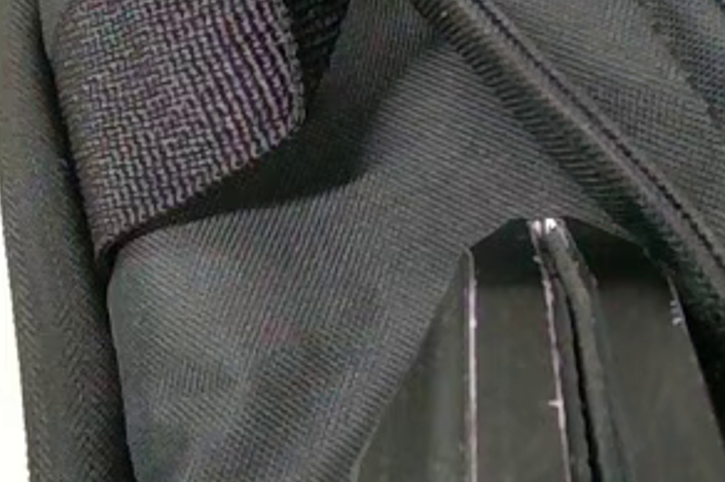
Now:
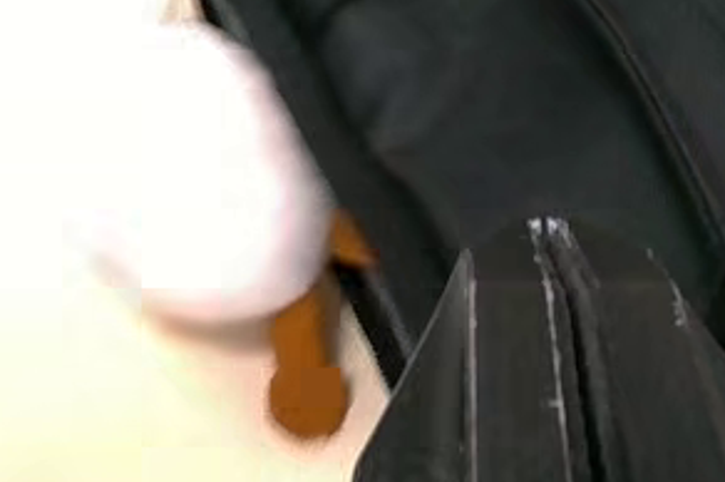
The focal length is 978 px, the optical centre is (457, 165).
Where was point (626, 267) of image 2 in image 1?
on the gripper
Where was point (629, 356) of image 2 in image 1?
on the gripper
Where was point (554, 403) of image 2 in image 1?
on the gripper
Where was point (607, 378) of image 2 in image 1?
on the gripper
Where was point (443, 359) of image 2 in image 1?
on the gripper
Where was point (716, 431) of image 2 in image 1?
on the gripper
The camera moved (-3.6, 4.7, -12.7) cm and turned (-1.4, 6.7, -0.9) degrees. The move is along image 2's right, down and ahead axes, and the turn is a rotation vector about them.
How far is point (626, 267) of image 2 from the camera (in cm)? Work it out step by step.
Match in image 1: it moves with the camera, so can't triangulate
Depth ≈ 8.1 cm
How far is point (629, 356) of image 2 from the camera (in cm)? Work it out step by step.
Match in image 1: it moves with the camera, so can't triangulate
Depth ≈ 7.0 cm
